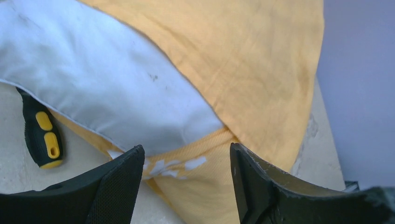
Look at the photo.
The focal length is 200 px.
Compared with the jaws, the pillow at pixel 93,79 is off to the left.
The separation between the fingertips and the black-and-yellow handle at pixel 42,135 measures 17.4cm.
